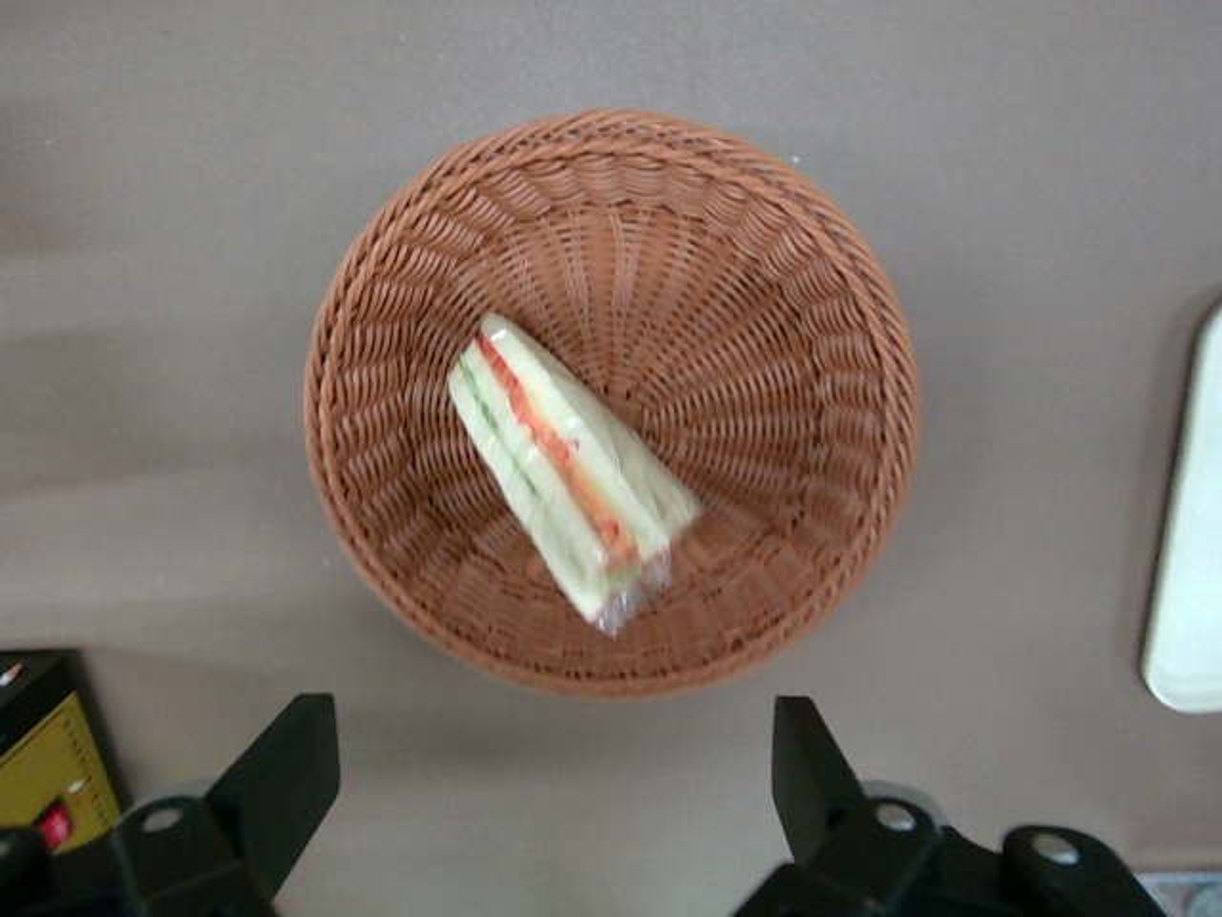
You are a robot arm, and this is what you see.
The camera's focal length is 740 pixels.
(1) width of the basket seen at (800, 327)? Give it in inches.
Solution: approx. 11 in
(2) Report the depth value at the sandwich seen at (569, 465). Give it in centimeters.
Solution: approx. 32 cm
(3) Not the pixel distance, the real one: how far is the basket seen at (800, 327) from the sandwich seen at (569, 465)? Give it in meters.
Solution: approx. 0.15 m
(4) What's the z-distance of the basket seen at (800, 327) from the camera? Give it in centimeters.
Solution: approx. 38 cm
